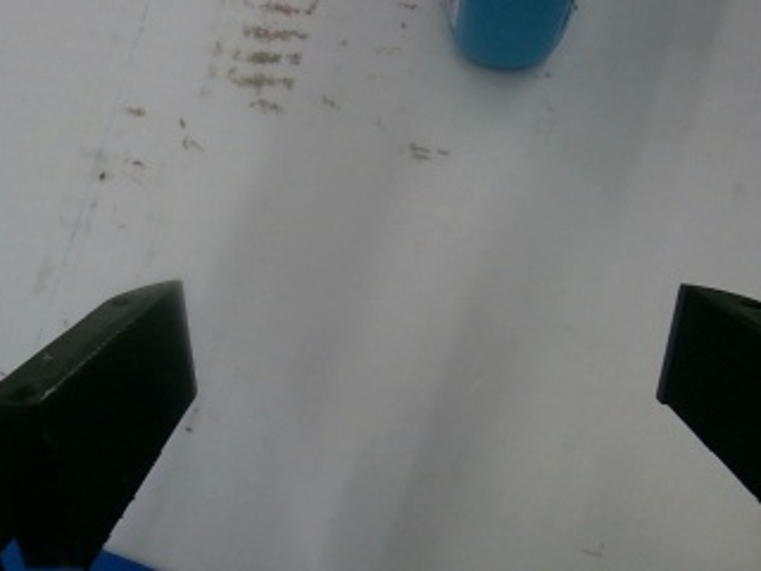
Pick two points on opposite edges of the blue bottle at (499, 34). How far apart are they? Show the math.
Physical size: about 3.9 cm
Edge pixels: (455, 34), (560, 34)
Size in the image = 560 - 455 = 105 px
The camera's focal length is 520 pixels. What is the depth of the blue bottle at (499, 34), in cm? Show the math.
Distance = focal length * physical size / size in the image = 520 * 3.9 / 105 = 19.3 cm
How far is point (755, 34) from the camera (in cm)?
20.4
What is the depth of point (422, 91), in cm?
21.4
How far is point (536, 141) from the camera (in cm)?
20.7
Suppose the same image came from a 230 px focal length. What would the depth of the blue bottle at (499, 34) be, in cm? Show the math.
Distance = focal length * physical size / size in the image = 230 * 3.9 / 105 = 8.5 cm
